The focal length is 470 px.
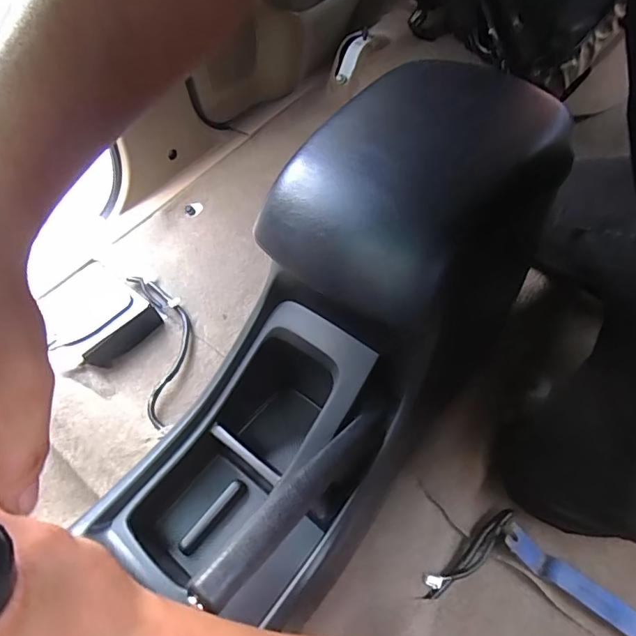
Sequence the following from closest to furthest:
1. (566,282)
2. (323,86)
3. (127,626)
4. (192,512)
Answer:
(127,626), (192,512), (566,282), (323,86)

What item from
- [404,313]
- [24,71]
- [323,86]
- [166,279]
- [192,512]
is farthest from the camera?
[323,86]

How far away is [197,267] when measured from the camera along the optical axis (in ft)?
2.953

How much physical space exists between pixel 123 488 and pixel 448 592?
15.69 inches

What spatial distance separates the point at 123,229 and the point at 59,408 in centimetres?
42.8

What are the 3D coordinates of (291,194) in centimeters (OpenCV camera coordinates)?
(-2.2, -10.1, 38.6)

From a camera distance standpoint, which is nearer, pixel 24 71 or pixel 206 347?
pixel 24 71

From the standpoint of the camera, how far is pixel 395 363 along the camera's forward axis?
383 millimetres

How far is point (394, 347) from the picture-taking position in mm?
376

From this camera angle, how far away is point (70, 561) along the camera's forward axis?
236mm

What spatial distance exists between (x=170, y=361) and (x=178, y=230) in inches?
12.14

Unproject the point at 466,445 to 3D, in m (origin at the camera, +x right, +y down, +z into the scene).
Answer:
(0.187, 0.160, 0.589)

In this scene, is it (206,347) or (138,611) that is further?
(206,347)

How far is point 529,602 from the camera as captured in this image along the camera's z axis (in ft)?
1.812

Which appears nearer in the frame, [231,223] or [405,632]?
[405,632]

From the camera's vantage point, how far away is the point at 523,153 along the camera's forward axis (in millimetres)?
378

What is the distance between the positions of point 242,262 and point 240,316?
128mm

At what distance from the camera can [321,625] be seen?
445 mm

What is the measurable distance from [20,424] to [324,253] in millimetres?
233

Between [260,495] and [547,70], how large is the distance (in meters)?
0.748

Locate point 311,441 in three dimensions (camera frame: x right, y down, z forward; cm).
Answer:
(-0.6, 11.3, 43.3)

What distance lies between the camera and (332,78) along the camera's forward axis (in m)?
1.052

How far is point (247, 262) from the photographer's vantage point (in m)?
0.894
